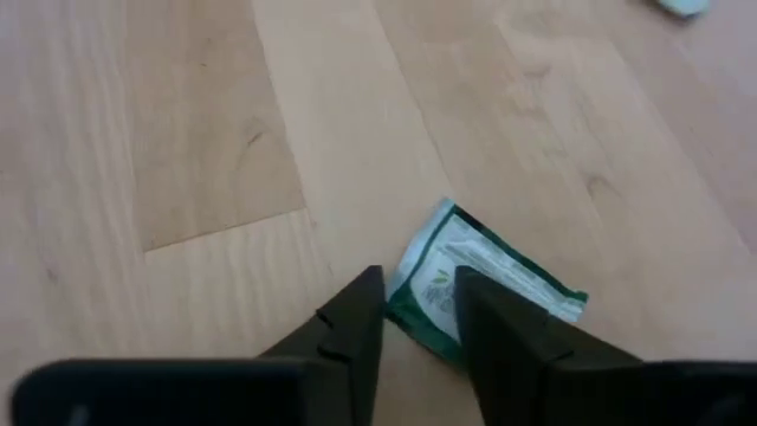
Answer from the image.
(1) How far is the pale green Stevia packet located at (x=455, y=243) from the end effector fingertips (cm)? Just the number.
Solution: 1.9
